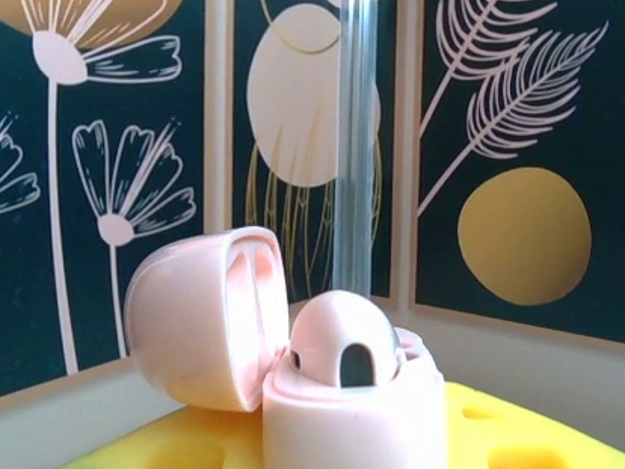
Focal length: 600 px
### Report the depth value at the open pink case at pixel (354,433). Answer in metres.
0.06 m

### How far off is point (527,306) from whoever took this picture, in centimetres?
77 cm

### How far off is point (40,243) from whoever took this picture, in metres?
0.55 m

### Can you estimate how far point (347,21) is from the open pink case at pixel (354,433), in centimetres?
87 cm

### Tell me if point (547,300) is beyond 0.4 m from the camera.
yes

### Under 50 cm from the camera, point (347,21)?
no

